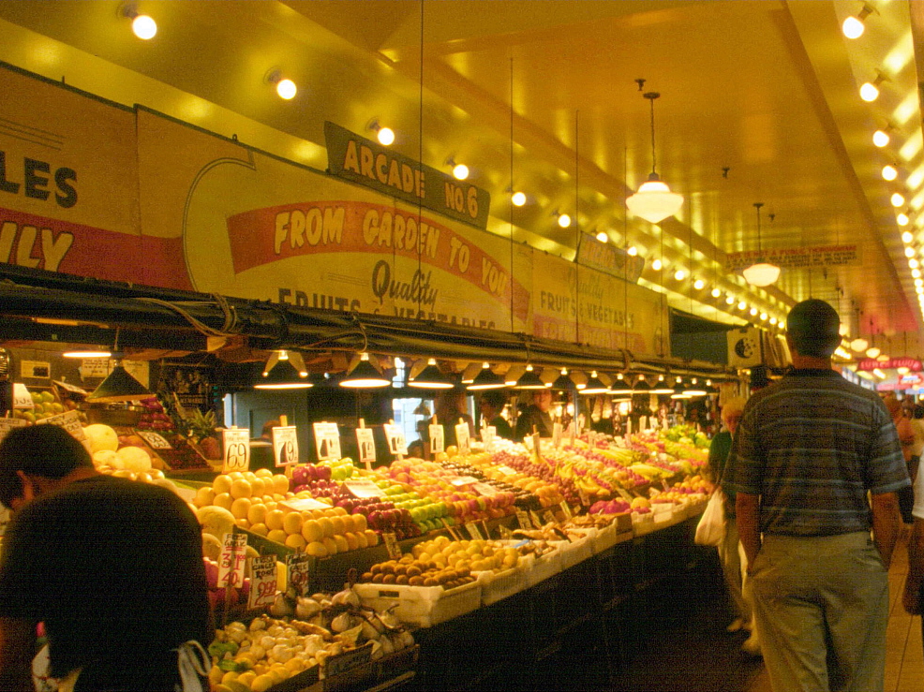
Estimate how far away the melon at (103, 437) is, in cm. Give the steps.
Endpoints: (85, 438), (118, 438)
Actual size ≈ 22.2 cm
Size in pixels = 118 - 85 = 33 px
Focal length ≈ 910 px
Depth = focal length * actual size / size in pixels = 910 * 22.2 / 33 = 612.2 cm
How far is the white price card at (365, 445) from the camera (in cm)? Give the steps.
Endpoints: (363, 426), (369, 464)
Actual size ≈ 32.5 cm
Size in pixels = sqrt((369 - 363)^2 + (464 - 426)^2) = 38 px
Depth = focal length * actual size / size in pixels = 910 * 32.5 / 38 = 778.3 cm
